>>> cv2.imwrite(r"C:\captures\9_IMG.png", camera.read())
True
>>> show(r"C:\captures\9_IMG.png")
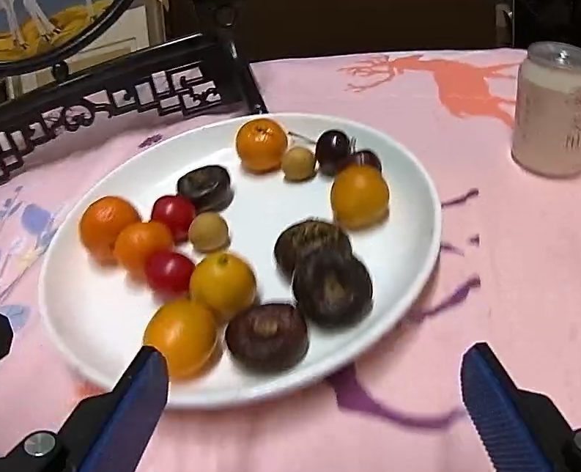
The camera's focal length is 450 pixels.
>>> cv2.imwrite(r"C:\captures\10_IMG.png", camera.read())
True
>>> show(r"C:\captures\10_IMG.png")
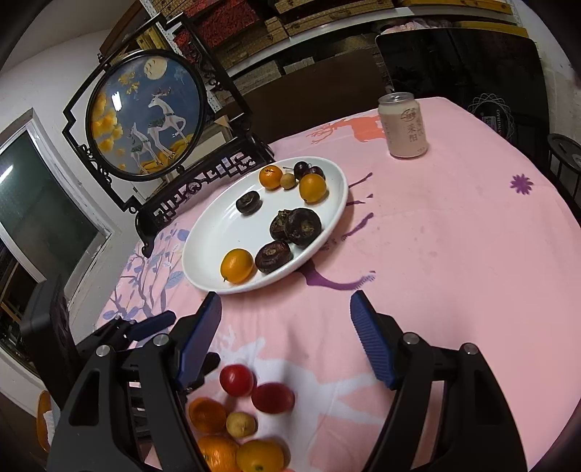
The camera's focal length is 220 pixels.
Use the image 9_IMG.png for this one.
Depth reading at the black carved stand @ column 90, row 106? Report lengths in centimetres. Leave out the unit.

42.4

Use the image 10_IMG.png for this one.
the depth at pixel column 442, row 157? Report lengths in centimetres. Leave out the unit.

24.3

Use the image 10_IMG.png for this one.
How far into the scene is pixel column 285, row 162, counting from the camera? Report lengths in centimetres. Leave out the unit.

36.7

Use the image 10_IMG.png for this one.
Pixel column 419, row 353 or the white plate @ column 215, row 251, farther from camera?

white plate @ column 215, row 251

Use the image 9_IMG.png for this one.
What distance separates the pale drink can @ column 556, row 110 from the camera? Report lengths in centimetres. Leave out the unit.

26.0

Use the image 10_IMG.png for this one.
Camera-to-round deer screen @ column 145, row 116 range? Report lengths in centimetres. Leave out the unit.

35.4

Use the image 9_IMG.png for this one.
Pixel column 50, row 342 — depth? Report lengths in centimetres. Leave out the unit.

25.7

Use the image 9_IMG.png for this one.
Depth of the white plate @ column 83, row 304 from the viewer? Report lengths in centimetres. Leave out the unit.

26.1

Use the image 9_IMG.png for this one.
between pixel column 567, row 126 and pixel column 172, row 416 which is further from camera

pixel column 567, row 126

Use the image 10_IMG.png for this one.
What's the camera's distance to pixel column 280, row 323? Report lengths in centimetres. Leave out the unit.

20.0

